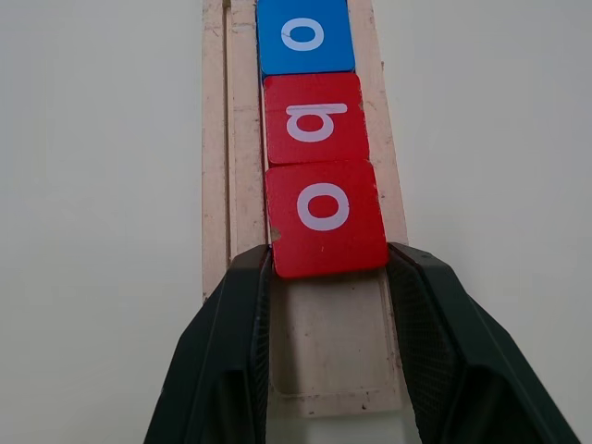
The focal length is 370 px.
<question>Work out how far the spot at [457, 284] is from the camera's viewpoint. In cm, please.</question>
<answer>7.1 centimetres</answer>
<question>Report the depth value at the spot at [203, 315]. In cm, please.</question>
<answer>6.8 centimetres</answer>
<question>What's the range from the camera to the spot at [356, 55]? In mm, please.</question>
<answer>126 millimetres</answer>
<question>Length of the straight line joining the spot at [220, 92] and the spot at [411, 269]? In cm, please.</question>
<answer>8.3 centimetres</answer>
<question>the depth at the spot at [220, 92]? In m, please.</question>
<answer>0.120 metres</answer>
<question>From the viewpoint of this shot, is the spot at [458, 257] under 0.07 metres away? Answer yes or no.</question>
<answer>No</answer>
